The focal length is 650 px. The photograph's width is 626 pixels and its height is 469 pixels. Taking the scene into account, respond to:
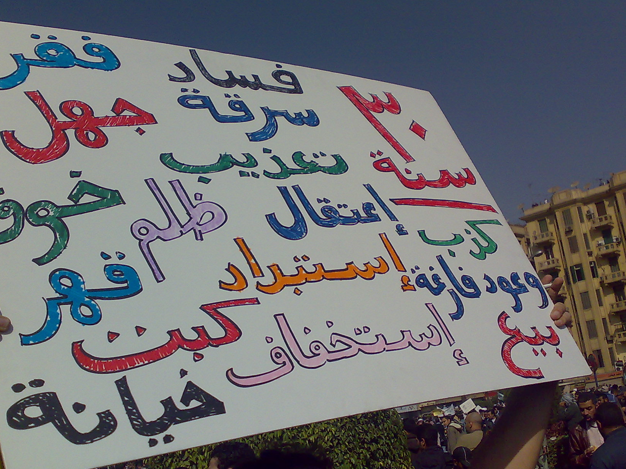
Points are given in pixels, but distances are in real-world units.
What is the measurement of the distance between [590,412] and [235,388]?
8679 mm

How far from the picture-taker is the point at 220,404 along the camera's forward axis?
5.08 feet

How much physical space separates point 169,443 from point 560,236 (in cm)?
6354

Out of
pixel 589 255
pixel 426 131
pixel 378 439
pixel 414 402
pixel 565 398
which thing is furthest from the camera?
pixel 589 255

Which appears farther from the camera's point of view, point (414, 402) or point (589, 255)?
point (589, 255)

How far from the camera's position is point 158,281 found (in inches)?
67.3

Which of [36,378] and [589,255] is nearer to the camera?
[36,378]

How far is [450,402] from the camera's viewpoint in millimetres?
40640

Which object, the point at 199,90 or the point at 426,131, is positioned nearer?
the point at 199,90

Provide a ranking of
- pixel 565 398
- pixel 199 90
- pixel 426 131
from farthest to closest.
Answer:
pixel 565 398 → pixel 426 131 → pixel 199 90

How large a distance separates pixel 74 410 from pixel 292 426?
1.64ft

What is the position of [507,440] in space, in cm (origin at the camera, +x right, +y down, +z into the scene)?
(67, 71, 224)

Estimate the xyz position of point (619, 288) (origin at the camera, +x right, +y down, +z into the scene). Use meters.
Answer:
(27.29, 4.78, 58.11)

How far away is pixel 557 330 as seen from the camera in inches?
92.4

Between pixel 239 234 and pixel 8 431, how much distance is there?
0.82 meters

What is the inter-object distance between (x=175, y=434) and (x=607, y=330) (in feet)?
206

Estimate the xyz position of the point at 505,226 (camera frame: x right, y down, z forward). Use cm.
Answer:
(78, -3, 263)

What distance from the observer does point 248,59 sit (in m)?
2.50

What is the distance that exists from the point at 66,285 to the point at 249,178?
71 centimetres

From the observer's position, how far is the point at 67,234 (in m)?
1.67

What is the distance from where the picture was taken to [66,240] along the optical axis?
1661mm

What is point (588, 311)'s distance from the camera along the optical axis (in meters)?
58.7

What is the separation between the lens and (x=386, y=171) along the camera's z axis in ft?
8.23
